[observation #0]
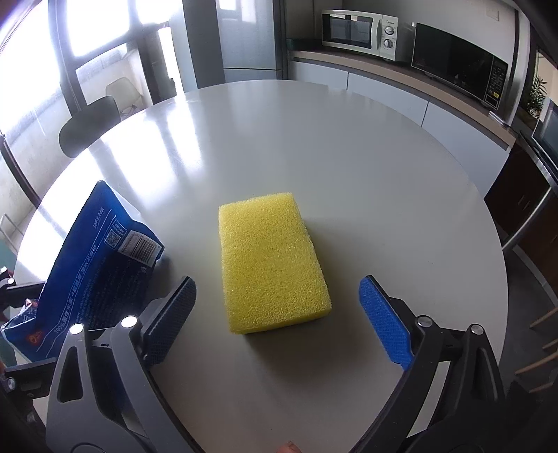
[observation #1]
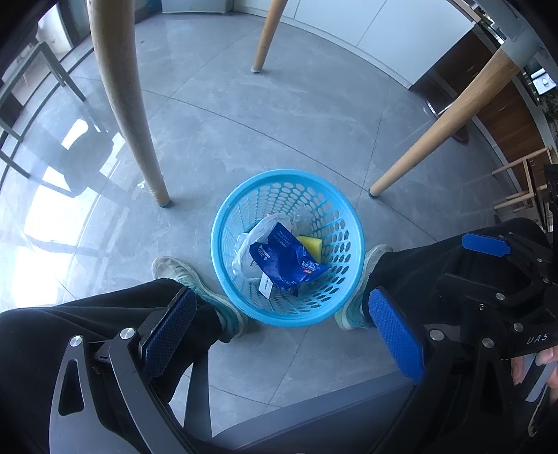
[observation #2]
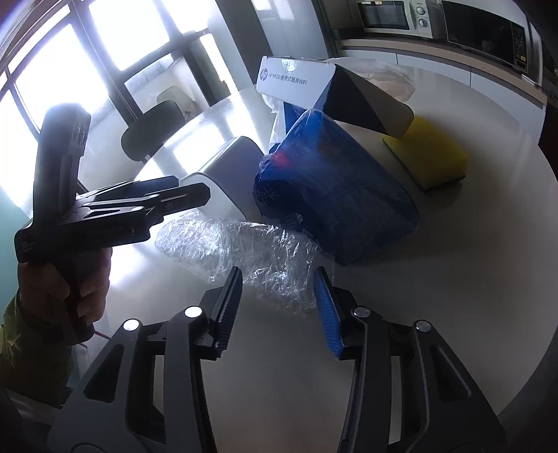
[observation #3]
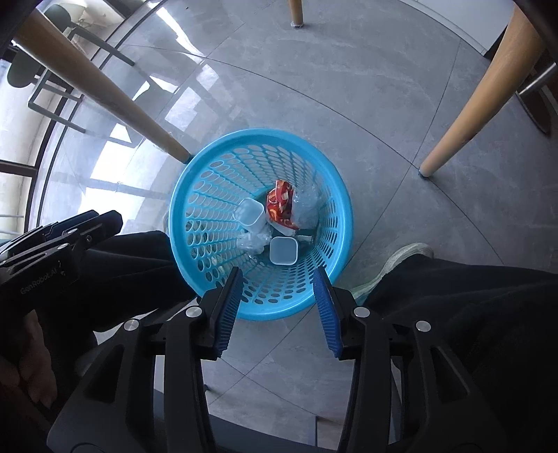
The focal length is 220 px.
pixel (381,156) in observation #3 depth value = 49 cm
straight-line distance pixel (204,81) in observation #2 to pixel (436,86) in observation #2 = 194 cm
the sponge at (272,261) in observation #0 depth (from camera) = 13 cm
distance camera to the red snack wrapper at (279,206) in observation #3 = 47 cm
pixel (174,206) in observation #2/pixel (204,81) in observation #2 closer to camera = Pixel (174,206) in observation #2
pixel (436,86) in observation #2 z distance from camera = 28 cm
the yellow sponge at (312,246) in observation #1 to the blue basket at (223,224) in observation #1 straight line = 20 cm
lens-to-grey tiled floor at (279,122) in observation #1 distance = 67 cm
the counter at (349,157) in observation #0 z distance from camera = 24 cm
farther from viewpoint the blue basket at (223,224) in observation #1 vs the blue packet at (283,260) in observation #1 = The blue packet
